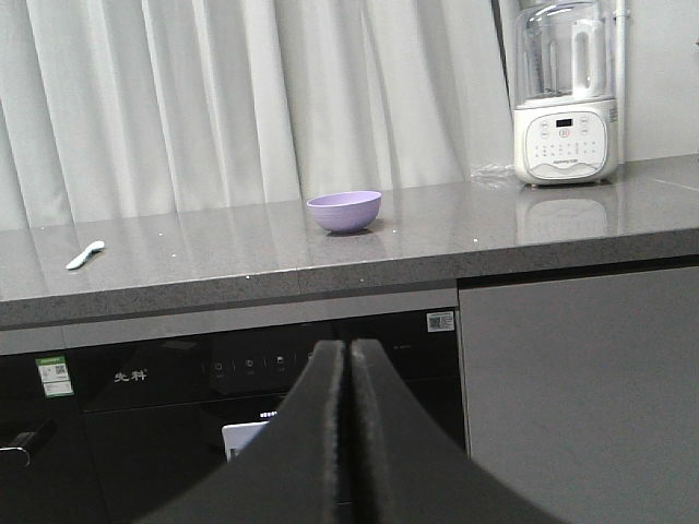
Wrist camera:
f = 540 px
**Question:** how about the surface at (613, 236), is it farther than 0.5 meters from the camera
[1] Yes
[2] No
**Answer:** [1]

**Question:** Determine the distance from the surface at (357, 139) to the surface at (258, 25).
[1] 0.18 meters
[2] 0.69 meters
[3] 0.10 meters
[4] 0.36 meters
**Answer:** [4]

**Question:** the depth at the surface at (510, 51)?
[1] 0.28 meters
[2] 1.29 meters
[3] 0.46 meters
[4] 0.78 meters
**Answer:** [2]

